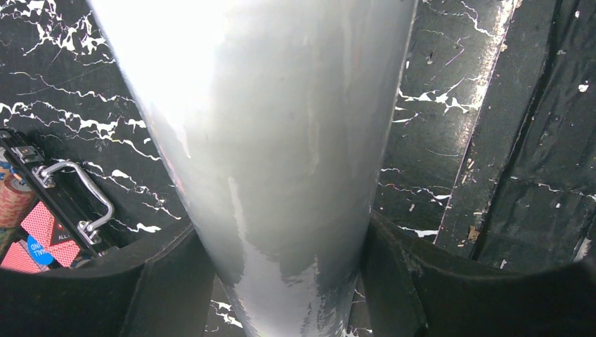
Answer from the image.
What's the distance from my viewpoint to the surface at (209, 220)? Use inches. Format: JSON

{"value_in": 3.4}

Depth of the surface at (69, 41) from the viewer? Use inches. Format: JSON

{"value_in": 14.7}

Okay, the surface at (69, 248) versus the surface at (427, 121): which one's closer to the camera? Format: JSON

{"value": "surface at (427, 121)"}

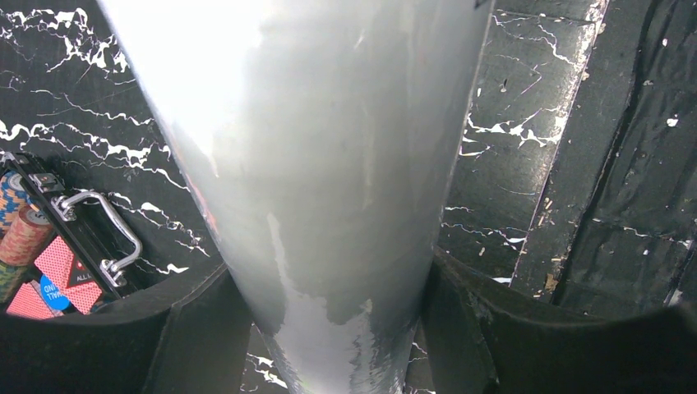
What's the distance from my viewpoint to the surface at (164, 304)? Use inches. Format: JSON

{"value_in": 3.0}

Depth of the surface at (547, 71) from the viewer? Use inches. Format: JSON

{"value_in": 10.0}

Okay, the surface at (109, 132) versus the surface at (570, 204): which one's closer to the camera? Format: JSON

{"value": "surface at (570, 204)"}

